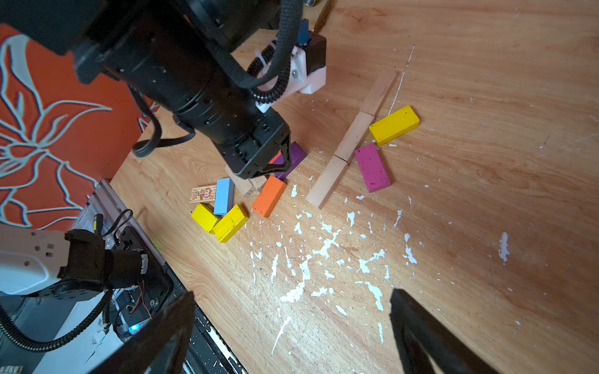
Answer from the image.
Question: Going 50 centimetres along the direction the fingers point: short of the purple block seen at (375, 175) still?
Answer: no

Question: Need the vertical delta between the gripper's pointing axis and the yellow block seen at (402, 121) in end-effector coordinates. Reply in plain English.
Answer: In the eye-in-hand camera, the up/down gap between the gripper's aim and the yellow block seen at (402, 121) is 2.8 centimetres up.

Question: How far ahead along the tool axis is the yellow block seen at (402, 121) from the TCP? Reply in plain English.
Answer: To be level with the yellow block seen at (402, 121), the gripper must still advance 23.7 centimetres.

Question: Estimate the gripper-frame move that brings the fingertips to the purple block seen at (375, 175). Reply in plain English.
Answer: Using the gripper's own axes, the move from the fingertips to the purple block seen at (375, 175) is 10.9 centimetres to the right, 3.1 centimetres down and 19.5 centimetres forward.

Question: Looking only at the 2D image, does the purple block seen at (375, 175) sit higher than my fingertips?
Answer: Yes.

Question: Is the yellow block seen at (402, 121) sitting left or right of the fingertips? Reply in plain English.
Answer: In this image, the yellow block seen at (402, 121) sits on the gripper's right.

